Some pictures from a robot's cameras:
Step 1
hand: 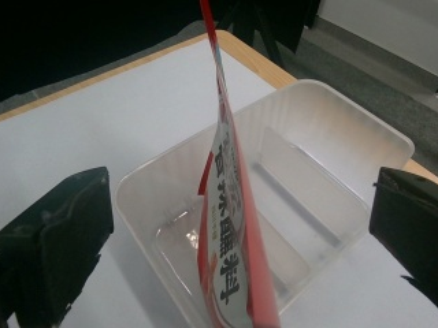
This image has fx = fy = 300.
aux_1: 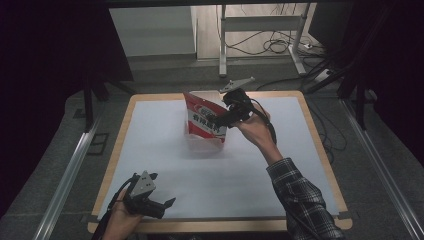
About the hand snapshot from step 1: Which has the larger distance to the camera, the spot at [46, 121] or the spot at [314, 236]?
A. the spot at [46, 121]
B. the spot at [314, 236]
A. the spot at [46, 121]
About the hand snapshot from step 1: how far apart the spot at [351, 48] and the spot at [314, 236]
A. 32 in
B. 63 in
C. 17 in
B. 63 in
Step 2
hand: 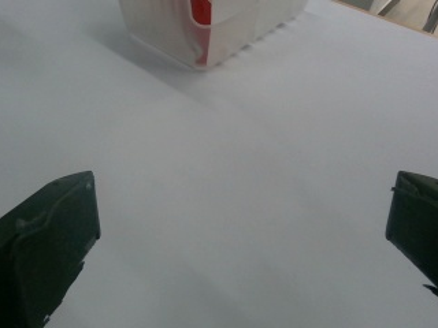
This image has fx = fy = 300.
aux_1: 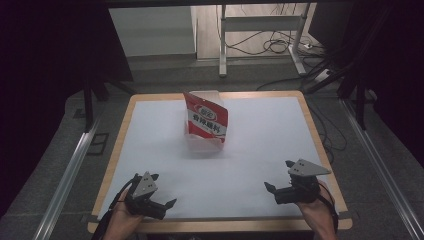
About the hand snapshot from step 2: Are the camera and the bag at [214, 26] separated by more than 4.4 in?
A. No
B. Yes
B. Yes
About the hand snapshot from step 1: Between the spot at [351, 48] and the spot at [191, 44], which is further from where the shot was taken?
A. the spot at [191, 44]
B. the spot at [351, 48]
B. the spot at [351, 48]
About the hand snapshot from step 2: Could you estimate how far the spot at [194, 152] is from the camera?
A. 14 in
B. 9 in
B. 9 in
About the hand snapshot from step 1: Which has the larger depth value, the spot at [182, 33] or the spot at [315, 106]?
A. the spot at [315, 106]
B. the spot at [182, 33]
B. the spot at [182, 33]
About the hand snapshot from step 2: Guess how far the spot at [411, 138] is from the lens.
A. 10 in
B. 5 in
A. 10 in
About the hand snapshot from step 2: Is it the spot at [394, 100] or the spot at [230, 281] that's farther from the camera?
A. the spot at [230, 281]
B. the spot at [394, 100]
B. the spot at [394, 100]
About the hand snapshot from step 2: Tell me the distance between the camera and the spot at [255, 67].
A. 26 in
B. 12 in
B. 12 in
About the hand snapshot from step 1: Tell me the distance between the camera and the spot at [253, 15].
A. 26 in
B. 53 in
B. 53 in
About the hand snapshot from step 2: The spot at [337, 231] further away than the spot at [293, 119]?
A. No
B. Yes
A. No
